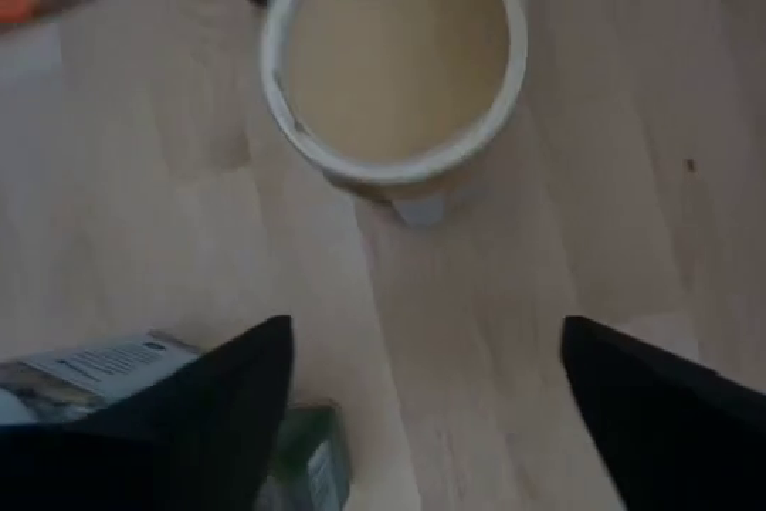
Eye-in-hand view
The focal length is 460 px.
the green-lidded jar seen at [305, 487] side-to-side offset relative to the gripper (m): 0.035 left
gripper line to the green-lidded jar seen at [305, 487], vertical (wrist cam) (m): 0.065 down
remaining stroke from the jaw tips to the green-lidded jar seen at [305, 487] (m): 0.016
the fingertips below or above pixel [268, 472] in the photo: above
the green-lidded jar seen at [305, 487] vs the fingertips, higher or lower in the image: lower
